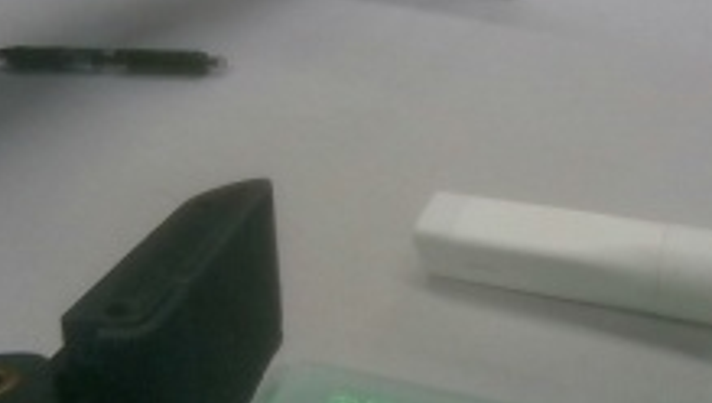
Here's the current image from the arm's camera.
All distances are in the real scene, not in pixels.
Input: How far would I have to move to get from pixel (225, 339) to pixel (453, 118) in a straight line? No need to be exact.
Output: 8 inches.
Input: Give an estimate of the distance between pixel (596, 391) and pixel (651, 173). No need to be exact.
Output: 3 inches.
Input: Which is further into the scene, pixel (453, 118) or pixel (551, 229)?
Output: Pixel (453, 118).
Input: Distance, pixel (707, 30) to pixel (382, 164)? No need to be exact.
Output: 6 inches.
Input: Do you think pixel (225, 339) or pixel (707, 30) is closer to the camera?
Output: Pixel (225, 339).
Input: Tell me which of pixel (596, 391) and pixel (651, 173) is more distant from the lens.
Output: Pixel (651, 173).
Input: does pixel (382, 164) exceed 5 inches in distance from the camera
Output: Yes.
